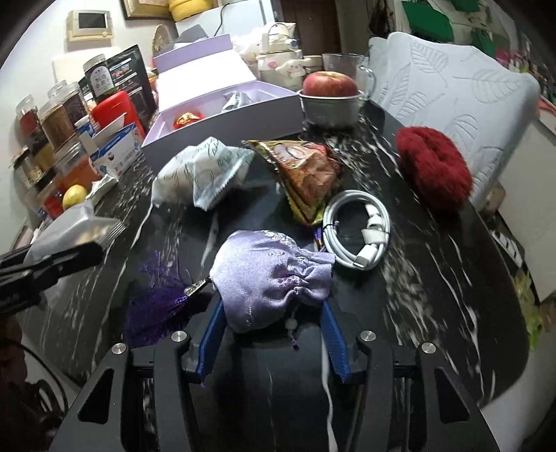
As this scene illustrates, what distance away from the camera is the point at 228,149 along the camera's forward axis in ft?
0.524

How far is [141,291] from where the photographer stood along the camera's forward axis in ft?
0.495

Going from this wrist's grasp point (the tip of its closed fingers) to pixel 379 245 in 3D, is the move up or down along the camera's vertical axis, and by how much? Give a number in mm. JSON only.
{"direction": "up", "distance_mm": 31}

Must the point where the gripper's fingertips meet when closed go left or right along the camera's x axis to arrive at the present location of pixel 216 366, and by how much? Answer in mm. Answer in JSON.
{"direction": "left", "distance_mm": 36}

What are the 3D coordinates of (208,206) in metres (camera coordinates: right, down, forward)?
(-0.050, -0.023, 0.156)

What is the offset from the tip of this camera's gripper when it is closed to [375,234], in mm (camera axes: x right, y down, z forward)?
(68, -39, 5)

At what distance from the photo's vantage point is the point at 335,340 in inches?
3.25

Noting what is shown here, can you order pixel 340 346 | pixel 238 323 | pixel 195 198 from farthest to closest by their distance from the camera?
pixel 195 198
pixel 238 323
pixel 340 346

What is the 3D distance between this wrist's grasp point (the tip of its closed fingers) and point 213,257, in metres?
0.062

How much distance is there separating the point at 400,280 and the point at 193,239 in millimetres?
168

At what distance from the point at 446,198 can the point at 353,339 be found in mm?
143

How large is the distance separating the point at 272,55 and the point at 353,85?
0.816 feet

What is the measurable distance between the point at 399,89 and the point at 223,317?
22.95 inches

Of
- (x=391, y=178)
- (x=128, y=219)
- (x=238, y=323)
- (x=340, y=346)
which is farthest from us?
(x=128, y=219)

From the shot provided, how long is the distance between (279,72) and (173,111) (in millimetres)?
238

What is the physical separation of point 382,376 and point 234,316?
0.243 feet

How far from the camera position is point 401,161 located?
0.185 meters

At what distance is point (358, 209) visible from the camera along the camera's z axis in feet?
0.559

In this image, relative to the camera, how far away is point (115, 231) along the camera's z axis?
0.438 ft

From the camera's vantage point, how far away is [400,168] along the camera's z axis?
7.86 inches

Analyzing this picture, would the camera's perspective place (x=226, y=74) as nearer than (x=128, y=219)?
No

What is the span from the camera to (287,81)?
38.0cm

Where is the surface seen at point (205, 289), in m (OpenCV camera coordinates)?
(-0.048, 0.037, 0.144)

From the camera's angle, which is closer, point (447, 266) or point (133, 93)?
point (447, 266)

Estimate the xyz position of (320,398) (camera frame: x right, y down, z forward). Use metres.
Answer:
(0.025, 0.087, 0.090)

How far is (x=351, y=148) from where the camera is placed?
234mm

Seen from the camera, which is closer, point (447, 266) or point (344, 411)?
point (344, 411)
